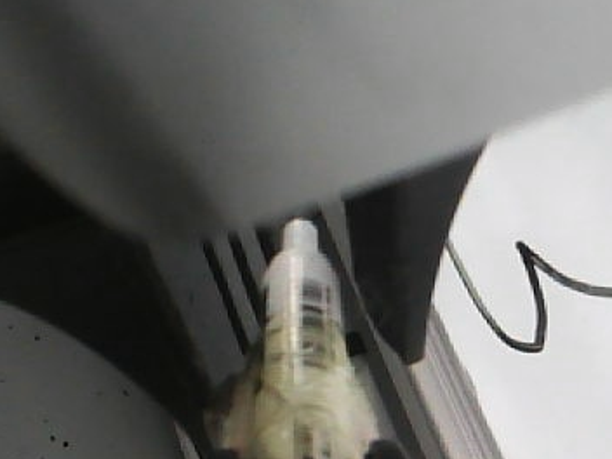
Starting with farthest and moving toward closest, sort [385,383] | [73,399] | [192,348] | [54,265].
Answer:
1. [73,399]
2. [385,383]
3. [192,348]
4. [54,265]

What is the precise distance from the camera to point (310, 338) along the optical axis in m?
0.135

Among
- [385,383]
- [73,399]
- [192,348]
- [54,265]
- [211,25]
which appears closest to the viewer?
[211,25]

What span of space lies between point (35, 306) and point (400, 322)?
0.214ft

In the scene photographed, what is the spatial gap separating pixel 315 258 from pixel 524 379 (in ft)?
0.541

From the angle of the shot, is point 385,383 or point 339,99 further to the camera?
point 385,383

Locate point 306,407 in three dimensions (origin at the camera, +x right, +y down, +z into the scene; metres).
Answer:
(0.000, 0.025, 0.120)

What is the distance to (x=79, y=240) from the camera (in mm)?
113

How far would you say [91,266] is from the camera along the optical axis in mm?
119

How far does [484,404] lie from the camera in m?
0.301

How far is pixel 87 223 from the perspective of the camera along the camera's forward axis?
110 mm

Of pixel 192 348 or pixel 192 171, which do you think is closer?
pixel 192 171

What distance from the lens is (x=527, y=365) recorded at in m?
0.294

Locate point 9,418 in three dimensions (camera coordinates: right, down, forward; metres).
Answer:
(-0.368, 0.235, 1.051)

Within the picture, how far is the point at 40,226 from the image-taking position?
0.108m

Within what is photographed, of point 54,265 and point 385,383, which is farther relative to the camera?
point 385,383

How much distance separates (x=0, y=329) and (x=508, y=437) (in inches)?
36.69

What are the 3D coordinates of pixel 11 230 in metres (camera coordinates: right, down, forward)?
(-0.037, 0.000, 0.108)

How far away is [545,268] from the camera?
0.296 meters

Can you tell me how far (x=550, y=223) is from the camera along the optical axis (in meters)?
0.297

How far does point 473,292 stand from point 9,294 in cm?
22.2

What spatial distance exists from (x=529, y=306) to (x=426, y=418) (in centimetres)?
5.8

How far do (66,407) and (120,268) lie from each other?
1.023 m
